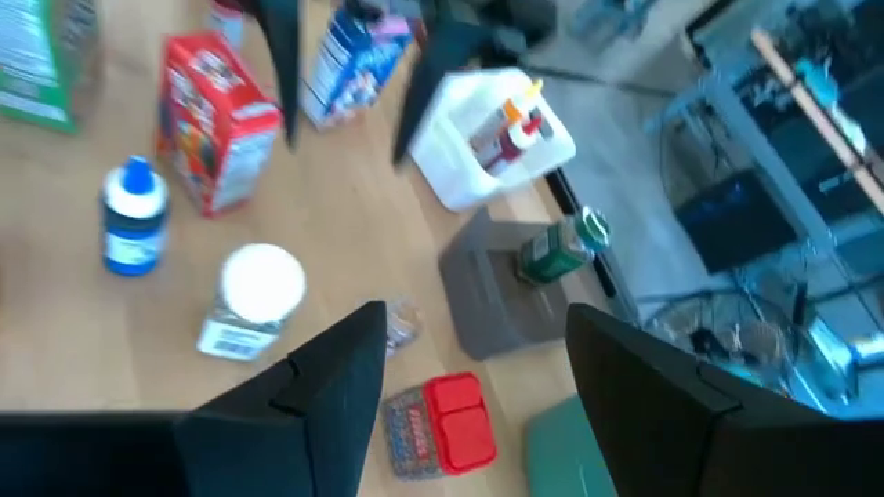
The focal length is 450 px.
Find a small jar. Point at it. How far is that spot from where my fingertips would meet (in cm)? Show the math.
Where the fingertips would meet: at (483, 322), depth ≈ 10.9 cm
Small jar: at (263, 285), depth ≈ 25.6 cm
Ahead = object depth − fingertip depth = 25.6 − 10.9 = 14.7 cm
Right of the fingertips ≈ -11.2 cm
Down from the fingertips ≈ 0.4 cm
Total distance = √(ahead² + right² + down²) = √(14.7² + (-11.2)² + 0.4²) = 18.5 cm
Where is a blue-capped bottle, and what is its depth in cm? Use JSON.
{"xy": [136, 193], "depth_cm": 25.2}
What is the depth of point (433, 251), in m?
0.48
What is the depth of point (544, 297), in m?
0.54
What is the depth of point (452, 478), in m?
0.38
